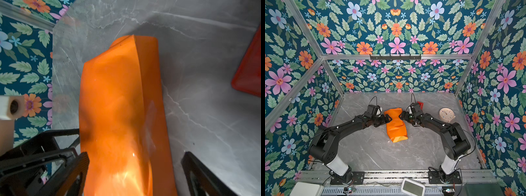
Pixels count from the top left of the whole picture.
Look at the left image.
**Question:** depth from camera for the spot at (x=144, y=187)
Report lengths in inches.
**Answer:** Depth: 4.4 in.

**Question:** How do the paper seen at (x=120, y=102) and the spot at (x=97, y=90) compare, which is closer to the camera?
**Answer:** The paper seen at (x=120, y=102) sits closer.

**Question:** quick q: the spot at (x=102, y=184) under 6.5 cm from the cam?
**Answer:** No

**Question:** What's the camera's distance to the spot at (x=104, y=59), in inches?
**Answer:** Approximately 5.8 in.

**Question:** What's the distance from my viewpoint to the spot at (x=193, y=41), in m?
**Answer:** Somewhere near 0.144 m.

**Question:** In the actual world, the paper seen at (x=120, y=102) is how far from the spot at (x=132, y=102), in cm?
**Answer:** I'd say 1.6 cm.

